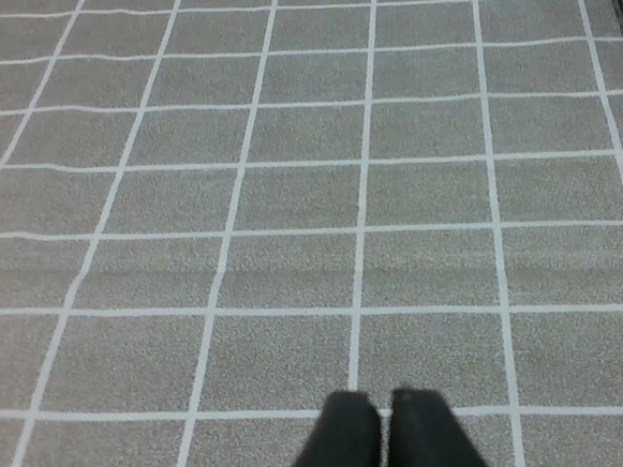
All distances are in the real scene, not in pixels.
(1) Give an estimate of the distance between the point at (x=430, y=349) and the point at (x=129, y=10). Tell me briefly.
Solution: Estimated: 0.259 m.
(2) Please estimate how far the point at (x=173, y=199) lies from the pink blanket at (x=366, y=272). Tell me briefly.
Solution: I don't see any pink blanket in this image.
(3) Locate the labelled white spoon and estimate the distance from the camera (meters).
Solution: I'd need a view that shows the labelled white spoon, and this one doesn't.
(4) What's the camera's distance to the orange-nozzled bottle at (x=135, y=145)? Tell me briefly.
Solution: There isn't an orange-nozzled bottle in this view.
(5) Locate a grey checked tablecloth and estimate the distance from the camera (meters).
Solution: (x=100, y=200), 0.368 m
